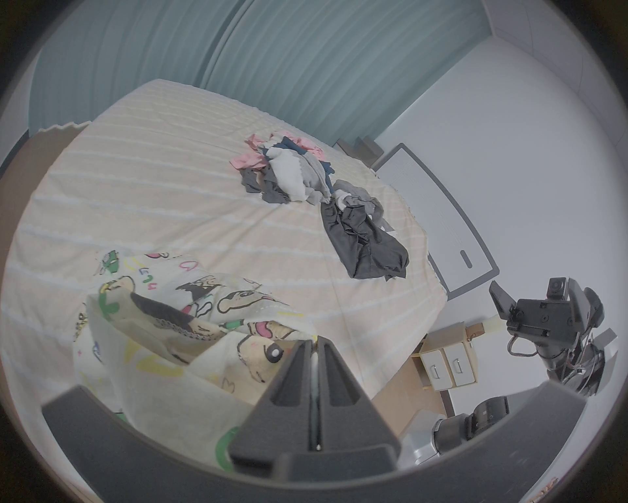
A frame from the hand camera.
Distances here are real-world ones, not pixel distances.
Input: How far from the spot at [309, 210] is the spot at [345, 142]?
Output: roughly 1610 millimeters
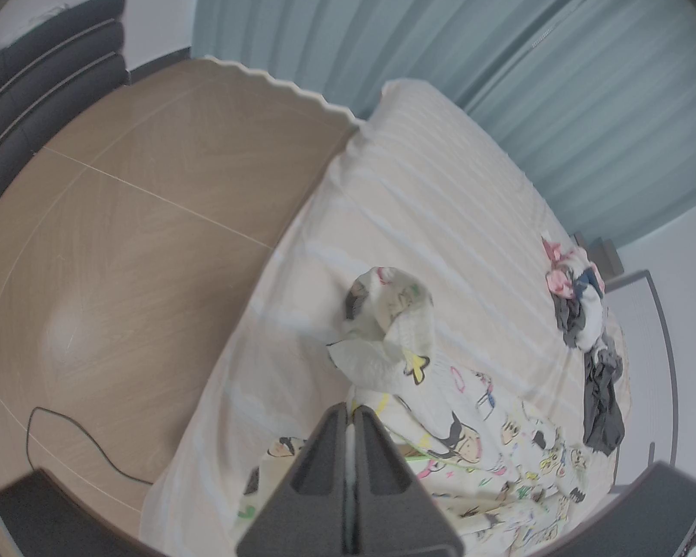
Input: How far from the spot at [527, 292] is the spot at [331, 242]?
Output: roughly 407 millimeters
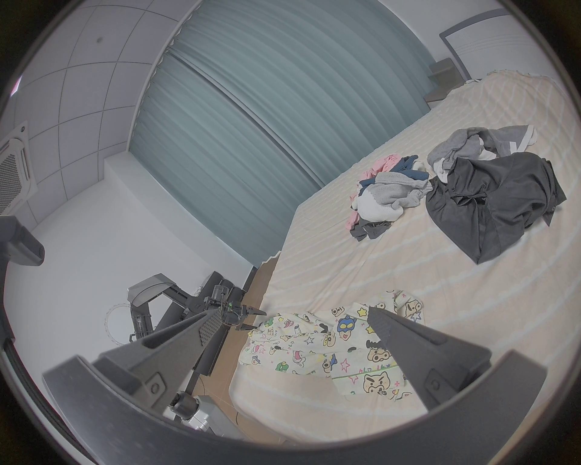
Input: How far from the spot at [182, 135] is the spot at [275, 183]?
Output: roughly 1281 millimeters
